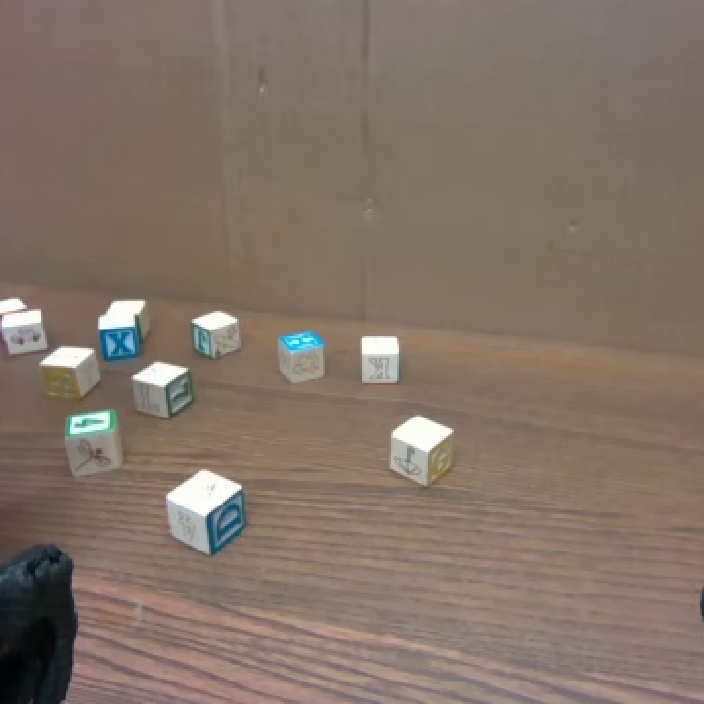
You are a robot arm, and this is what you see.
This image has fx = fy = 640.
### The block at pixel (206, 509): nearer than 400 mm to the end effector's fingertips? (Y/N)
Y.

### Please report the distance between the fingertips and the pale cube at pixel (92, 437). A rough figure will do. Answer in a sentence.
Right now, the pale cube at pixel (92, 437) is 364 mm from the gripper tips.

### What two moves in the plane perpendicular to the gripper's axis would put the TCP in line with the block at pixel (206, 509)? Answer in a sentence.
The alignment correction needed for the block at pixel (206, 509) in the tool frame is 107 mm left and 148 mm down.

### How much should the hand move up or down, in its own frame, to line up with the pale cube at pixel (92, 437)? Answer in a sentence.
The gripper's vertical error to the pale cube at pixel (92, 437), expressed in its own frame, is 146 mm down.

